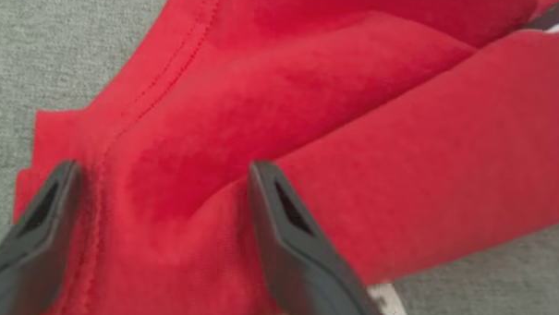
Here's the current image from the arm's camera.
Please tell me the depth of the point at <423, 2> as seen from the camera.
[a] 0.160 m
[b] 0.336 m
[a]
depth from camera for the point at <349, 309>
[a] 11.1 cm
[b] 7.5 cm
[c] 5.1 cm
[b]
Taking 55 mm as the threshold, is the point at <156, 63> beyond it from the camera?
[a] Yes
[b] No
[a]
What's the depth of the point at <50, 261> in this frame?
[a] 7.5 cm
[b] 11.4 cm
[a]
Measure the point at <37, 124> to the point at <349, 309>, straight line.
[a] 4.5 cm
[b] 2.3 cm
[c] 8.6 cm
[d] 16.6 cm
[c]
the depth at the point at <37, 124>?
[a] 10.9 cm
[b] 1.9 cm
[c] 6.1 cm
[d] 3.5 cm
[a]
